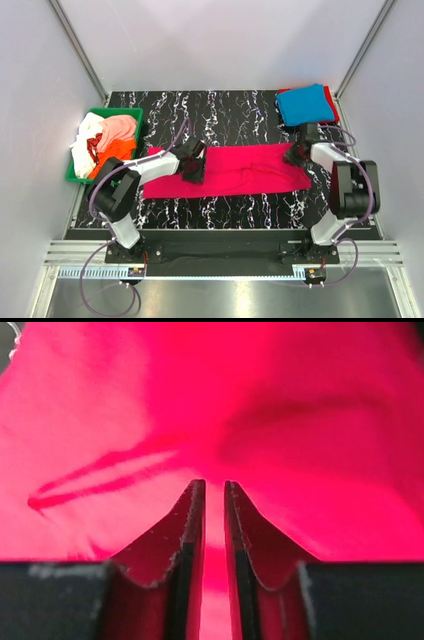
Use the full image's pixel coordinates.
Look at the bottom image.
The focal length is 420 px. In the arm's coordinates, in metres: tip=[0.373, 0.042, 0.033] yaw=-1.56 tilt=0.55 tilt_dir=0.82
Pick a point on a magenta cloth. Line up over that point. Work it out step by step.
Magenta cloth: at (225, 336)
Going straight down, the gripper lands at: (229, 471)
Error right in the picture ≈ -0.002 m
Error up in the picture ≈ 0.051 m
Picture right, in the arm's axes = (cos(yaw), sin(yaw)) = (cos(-1.56), sin(-1.56)) = (0.011, -1.000)
Picture up, in the arm's axes = (-sin(yaw), cos(yaw)) = (1.000, 0.011)
Move = error right × picture right + error up × picture up = -0.002 × (0.011, -1.000) + 0.051 × (1.000, 0.011) = (0.051, 0.003) m
Target = tip + move = (0.373, 0.042) + (0.051, 0.003) = (0.424, 0.045) m
Distance to move = √(0.051² + 0.003²) = 0.051 m
Lined up before the move (within 0.02 m)? 0.051 ≥ 0.02, so no
